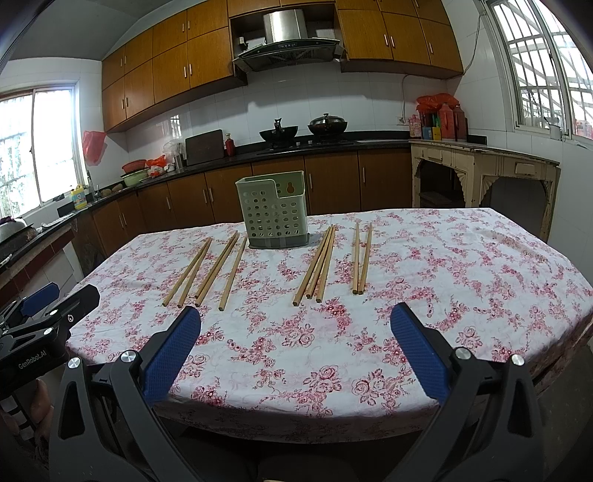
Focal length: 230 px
In this image, the depth of the surface at x=356, y=163 is roughly 1.5 metres.
The distance from the camera to the surface at x=348, y=93 is 1.8 metres.
The direct distance between the surface at x=347, y=325 and the surface at x=211, y=180 works out to 1.6 metres.
